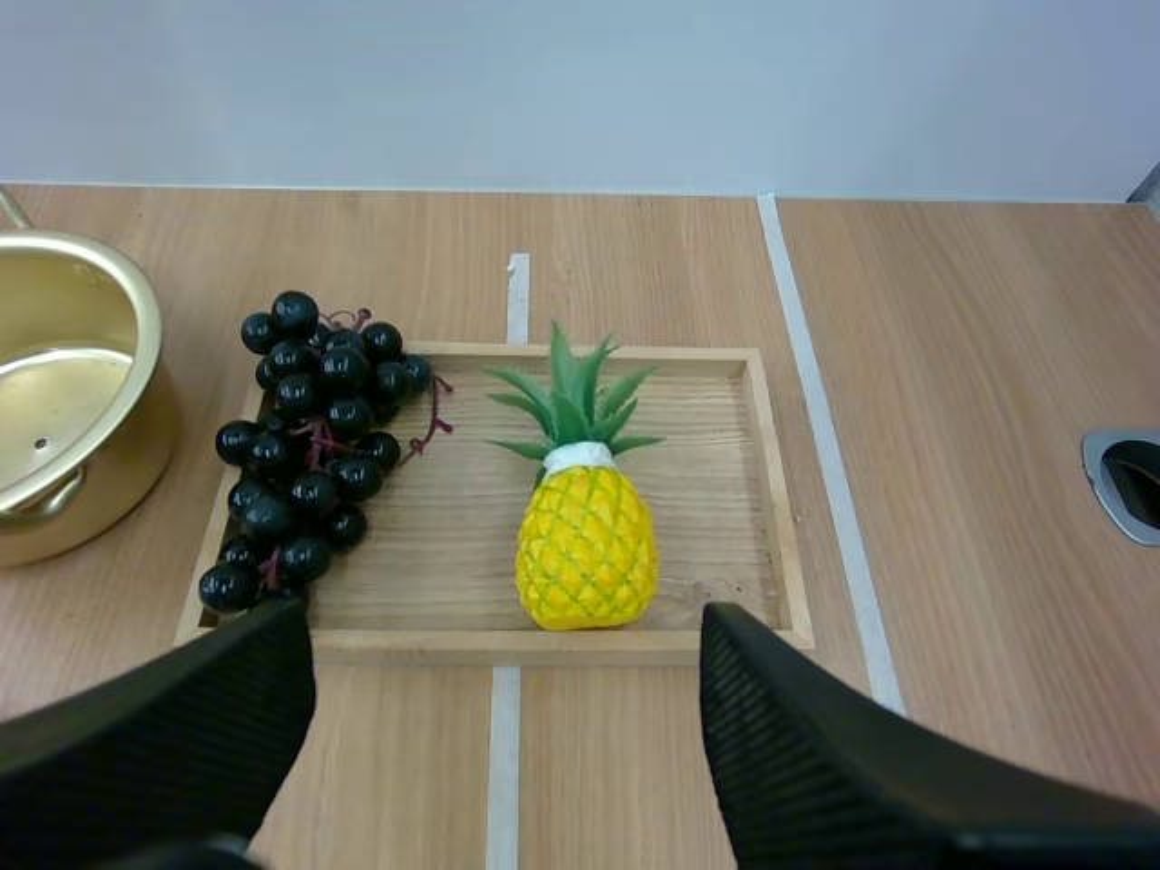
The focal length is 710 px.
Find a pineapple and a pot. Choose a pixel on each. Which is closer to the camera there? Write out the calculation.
Pineapple: at (586, 557), depth ≈ 26.5 cm
Pot: at (86, 390), depth ≈ 36.2 cm
Comparison: 26.5 < 36.2
Answer: pineapple
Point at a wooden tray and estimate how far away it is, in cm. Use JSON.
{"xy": [425, 593], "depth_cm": 31.3}
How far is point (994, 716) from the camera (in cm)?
30.3
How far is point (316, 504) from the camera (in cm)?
29.4
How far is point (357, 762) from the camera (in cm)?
28.4
